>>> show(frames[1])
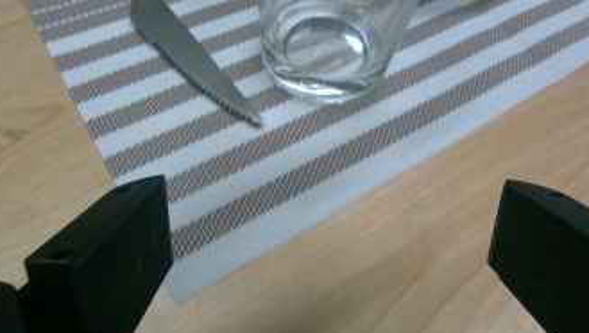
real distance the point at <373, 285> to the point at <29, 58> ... 8 inches
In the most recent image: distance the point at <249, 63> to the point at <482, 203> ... 5 inches
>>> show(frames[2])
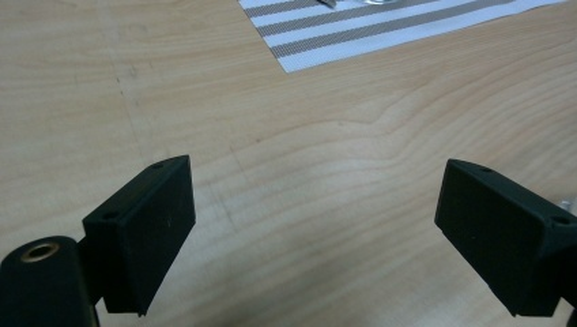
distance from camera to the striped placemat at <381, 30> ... 9 inches
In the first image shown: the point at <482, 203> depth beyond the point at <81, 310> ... 4 inches
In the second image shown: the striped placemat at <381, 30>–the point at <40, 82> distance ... 9 inches
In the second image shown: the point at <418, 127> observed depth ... 7 inches
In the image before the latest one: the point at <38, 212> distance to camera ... 6 inches
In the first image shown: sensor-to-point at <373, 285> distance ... 6 inches
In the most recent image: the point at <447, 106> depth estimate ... 7 inches
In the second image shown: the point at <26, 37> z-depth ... 7 inches
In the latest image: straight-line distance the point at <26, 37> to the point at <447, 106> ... 10 inches
